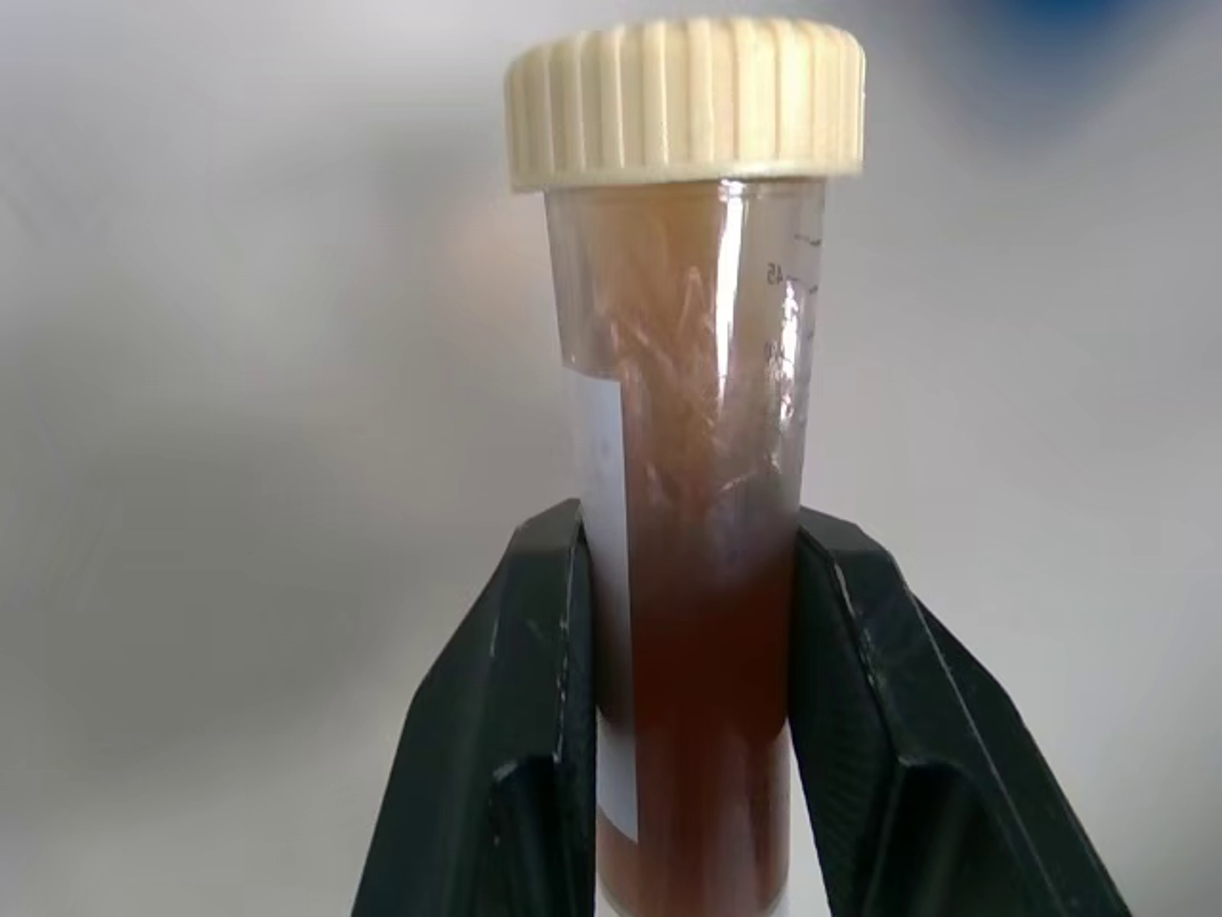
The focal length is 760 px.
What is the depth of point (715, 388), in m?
0.070
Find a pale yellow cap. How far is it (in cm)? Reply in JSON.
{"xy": [684, 100], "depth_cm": 6.3}
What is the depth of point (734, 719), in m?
0.078
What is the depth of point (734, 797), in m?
0.082
